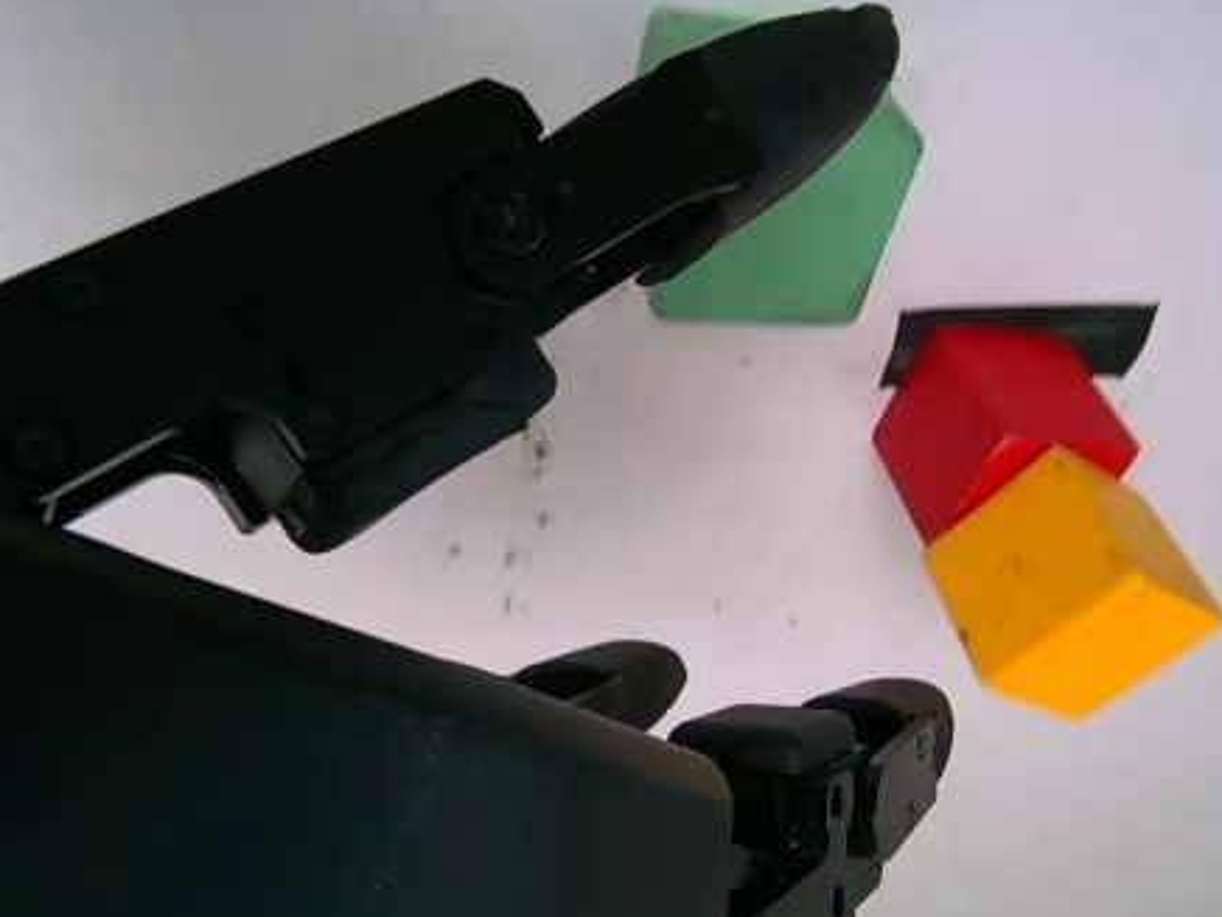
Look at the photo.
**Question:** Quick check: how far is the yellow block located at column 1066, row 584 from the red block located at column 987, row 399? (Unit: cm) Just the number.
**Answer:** 5.6

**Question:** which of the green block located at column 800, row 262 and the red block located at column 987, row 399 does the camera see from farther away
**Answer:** red block

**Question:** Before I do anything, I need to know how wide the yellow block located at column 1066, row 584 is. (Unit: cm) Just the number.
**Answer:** 5.9

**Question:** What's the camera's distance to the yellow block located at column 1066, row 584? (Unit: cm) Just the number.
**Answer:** 26.8

